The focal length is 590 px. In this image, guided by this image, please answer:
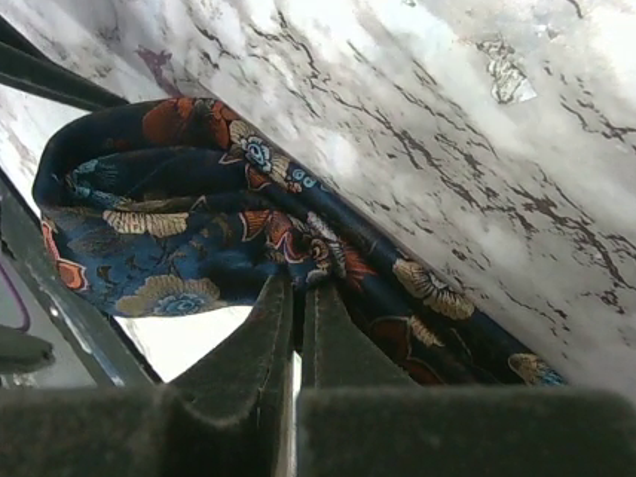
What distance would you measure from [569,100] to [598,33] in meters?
0.011

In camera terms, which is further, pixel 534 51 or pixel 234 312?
pixel 234 312

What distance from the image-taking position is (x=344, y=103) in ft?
0.393

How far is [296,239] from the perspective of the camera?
5.30 inches

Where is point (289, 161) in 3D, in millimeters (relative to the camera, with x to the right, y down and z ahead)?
(-7, -19, 141)

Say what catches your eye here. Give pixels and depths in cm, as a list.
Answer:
- floral necktie (196,222): 13.1 cm

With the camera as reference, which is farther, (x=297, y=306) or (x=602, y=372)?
(x=297, y=306)

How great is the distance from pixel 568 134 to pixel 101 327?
351 mm

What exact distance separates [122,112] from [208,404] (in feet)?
0.299

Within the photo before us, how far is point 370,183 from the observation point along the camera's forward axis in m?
0.126

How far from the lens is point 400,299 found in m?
0.127

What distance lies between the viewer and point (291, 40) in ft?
0.402

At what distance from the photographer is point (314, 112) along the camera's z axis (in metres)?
0.128

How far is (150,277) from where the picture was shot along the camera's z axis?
0.436ft

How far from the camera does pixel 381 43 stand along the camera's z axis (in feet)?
0.345

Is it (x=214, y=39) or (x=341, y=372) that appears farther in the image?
(x=214, y=39)

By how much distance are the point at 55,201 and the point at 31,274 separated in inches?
14.35

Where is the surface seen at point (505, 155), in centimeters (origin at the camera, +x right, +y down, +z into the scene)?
(3.2, -1.4, 9.7)
